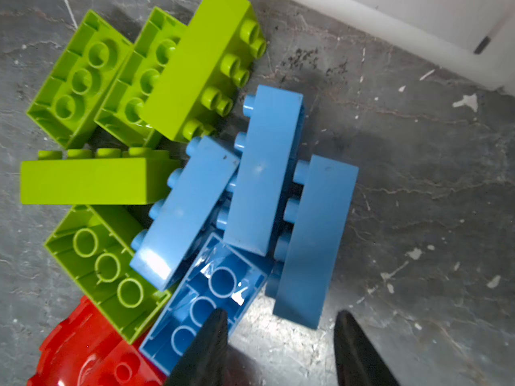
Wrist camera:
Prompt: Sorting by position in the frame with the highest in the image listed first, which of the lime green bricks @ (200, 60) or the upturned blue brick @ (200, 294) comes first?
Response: the lime green bricks

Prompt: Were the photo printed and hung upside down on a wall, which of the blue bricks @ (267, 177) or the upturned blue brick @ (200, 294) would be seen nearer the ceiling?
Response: the upturned blue brick

